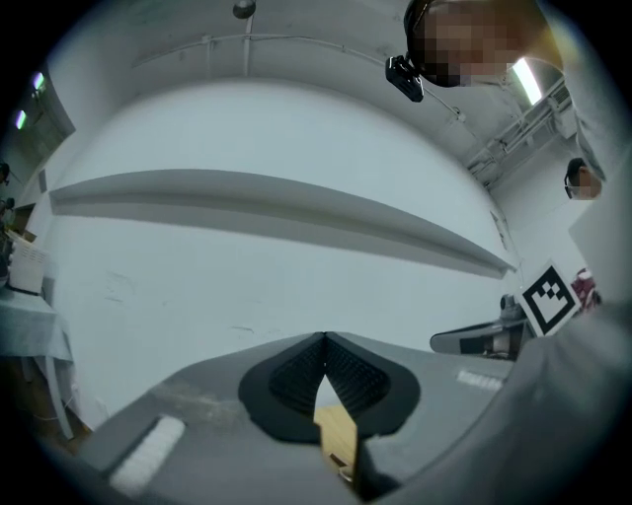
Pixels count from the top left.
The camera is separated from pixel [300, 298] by 51.2cm.
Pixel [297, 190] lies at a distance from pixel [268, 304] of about 41.2cm.
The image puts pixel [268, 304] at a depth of 47.5cm.
